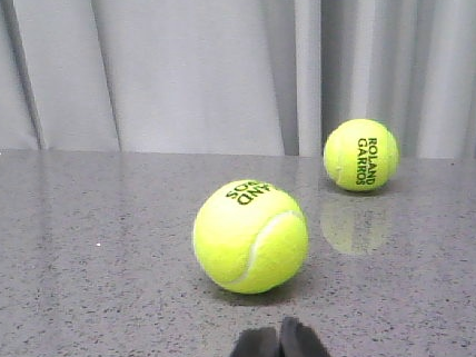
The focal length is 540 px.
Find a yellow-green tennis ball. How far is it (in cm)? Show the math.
Position in the image: (360, 155)
Opposite edges: (324, 155), (398, 155)
Apparent size = 398 - 324 = 74 px
Physical size: about 6.9 cm
Depth = focal length * physical size / apparent size = 540 * 6.9 / 74 = 50.4 cm
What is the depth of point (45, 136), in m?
0.670
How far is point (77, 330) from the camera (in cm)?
29.7
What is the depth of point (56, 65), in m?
0.633
